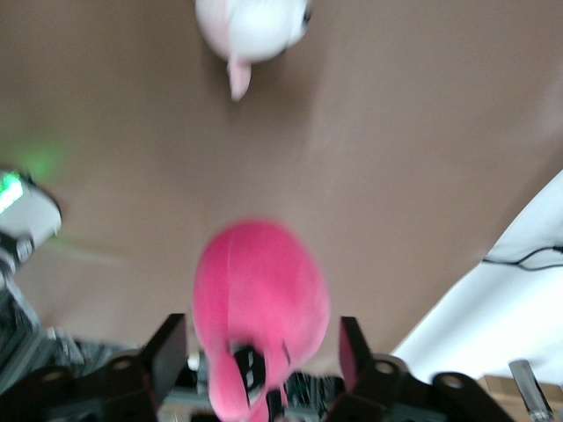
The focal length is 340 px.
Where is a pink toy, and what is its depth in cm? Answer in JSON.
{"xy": [262, 305], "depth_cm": 26.6}
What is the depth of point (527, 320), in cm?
93.5
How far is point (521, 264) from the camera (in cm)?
77.0
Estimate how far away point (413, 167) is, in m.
0.610
